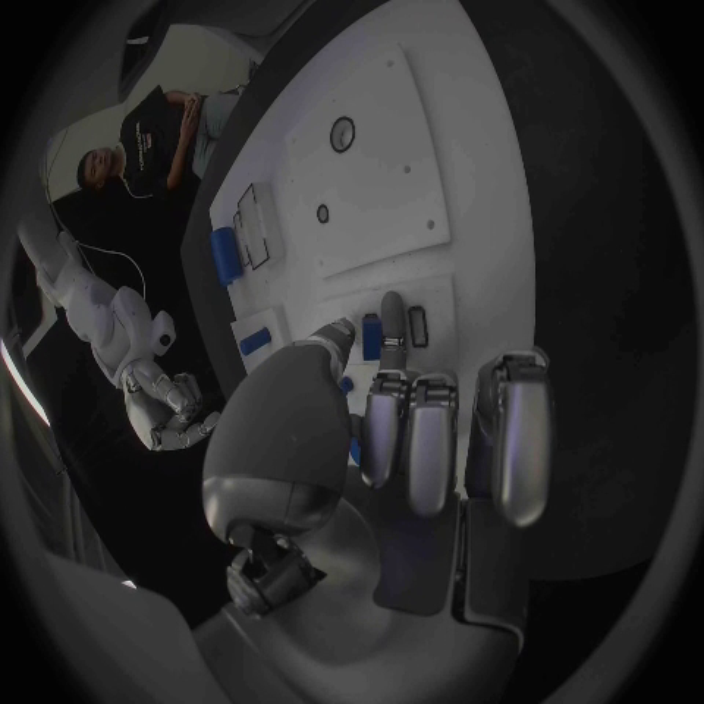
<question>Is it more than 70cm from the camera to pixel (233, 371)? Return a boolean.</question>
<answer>False</answer>
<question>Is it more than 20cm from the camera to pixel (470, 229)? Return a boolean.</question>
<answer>False</answer>
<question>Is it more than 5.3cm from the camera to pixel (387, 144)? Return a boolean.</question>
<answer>True</answer>
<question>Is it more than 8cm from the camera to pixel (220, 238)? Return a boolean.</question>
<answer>True</answer>
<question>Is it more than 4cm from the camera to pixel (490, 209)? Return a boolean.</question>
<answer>True</answer>
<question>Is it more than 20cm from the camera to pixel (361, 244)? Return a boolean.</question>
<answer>False</answer>
